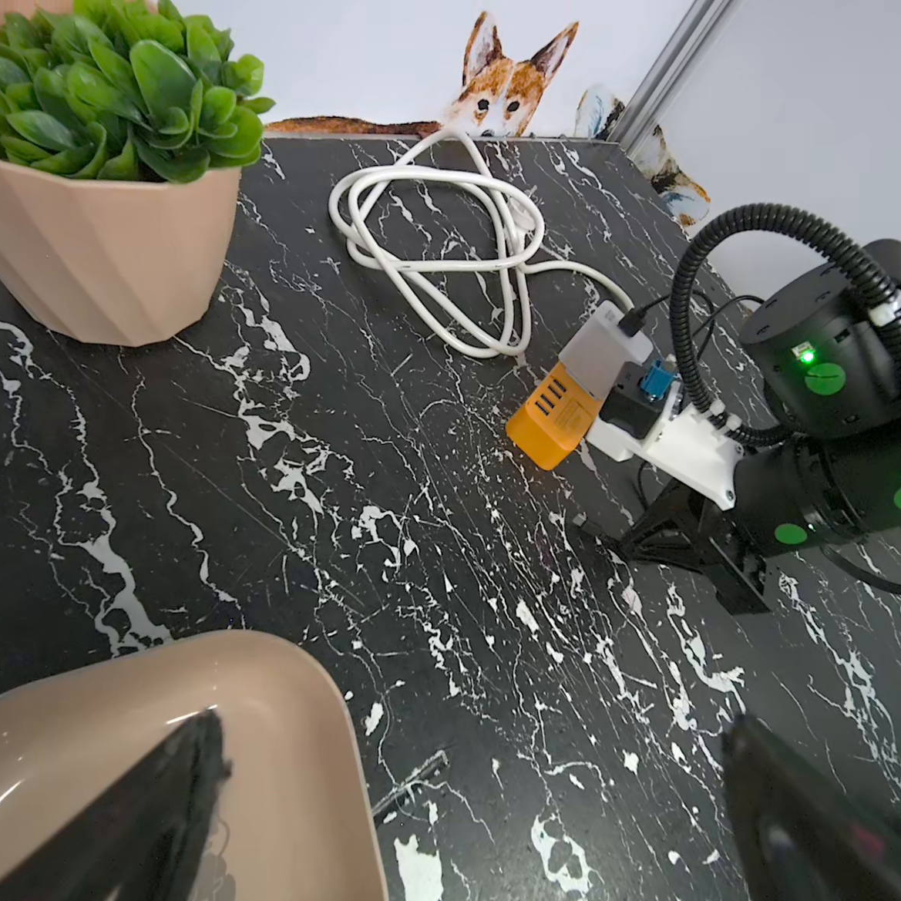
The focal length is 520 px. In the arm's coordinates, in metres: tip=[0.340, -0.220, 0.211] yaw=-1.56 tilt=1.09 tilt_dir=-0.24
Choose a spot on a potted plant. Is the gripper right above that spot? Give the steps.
Potted plant: at (81, 123)
Going straight down, the gripper lands at: (320, 775)
Offset right in the picture: about -0.141 m
Offset up in the picture: about 0.207 m
Picture right, in the arm's axes = (cos(yaw), sin(yaw)) = (cos(-1.56), sin(-1.56)) = (0.011, -1.000)
Picture up, in the arm's axes = (-sin(yaw), cos(yaw)) = (1.000, 0.011)
Move = offset right * picture right + offset up * picture up = -0.141 * (0.011, -1.000) + 0.207 * (1.000, 0.011) = (0.205, 0.143) m
Target = tip + move = (0.340, -0.220) + (0.205, 0.143) = (0.545, -0.077) m
Distance to move = sqrt(0.205^2 + 0.143^2) = 0.250 m
Lined up (within 0.02 m)? 0.250 >= 0.02, so no
